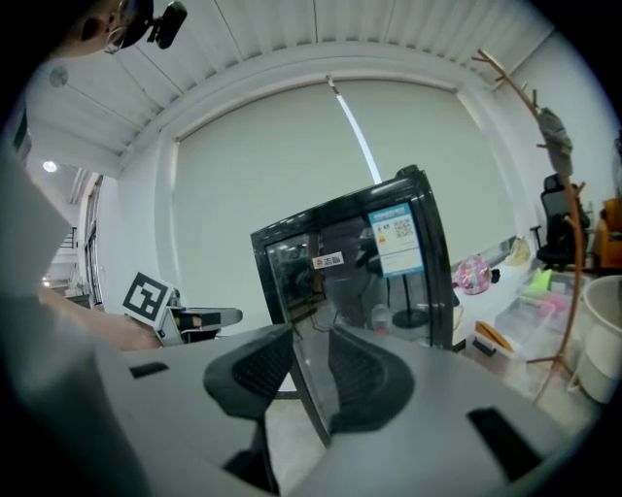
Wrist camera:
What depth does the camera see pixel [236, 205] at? Approx. 992 millimeters
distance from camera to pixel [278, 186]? Approx. 971 millimeters
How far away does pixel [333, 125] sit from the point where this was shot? Approx. 941 millimeters
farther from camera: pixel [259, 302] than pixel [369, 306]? Yep
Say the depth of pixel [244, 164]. Approx. 988 millimeters
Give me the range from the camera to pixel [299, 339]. Approx. 313 millimeters
